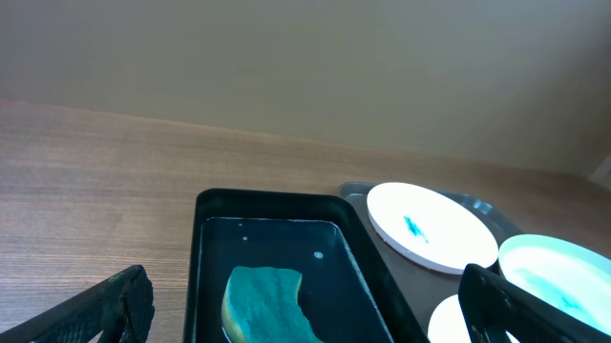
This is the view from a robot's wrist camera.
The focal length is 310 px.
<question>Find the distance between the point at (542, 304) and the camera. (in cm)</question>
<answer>6.7 centimeters from the camera.</answer>
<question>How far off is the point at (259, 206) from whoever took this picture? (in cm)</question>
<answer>I'd say 37.5 centimeters.</answer>
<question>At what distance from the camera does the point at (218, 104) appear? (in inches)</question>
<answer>About 23.0 inches.</answer>
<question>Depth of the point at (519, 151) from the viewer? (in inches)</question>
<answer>31.1 inches, roughly.</answer>
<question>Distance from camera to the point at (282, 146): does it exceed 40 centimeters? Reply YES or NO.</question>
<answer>YES.</answer>
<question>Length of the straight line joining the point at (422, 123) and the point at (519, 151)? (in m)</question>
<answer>~0.311 meters</answer>
